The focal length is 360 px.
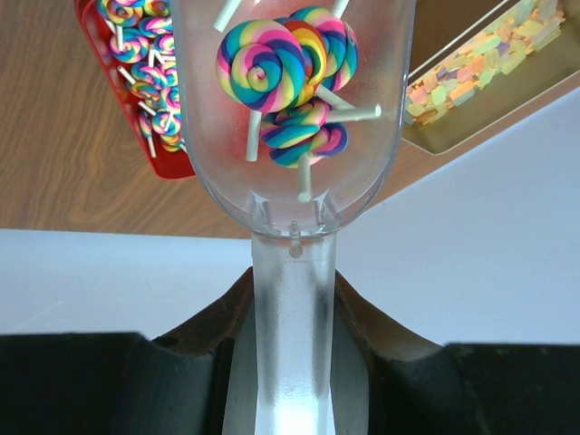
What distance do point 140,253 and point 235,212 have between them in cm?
55.9

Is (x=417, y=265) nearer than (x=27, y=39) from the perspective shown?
No

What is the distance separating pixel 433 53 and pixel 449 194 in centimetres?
41.9

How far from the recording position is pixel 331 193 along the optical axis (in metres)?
0.101

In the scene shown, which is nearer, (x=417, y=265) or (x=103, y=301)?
(x=103, y=301)

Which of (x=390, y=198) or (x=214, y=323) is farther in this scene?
(x=390, y=198)

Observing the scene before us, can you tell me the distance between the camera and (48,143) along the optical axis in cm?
32.1

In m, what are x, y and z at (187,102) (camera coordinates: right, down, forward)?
(-0.029, -0.031, 0.093)

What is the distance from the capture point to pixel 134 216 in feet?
1.612

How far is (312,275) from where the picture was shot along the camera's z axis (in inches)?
4.21

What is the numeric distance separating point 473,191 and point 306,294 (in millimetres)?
619

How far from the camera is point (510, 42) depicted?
372 mm

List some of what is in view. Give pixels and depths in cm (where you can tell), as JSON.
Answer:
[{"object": "clear scoop", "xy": [290, 109]}, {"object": "red tray", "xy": [135, 72], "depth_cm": 26.9}]

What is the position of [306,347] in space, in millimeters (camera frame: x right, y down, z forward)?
(3, 38, 110)

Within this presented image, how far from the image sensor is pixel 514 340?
57.9cm

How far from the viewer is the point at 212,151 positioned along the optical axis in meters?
0.096

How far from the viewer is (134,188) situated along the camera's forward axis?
430 mm

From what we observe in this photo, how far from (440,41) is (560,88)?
0.370 m
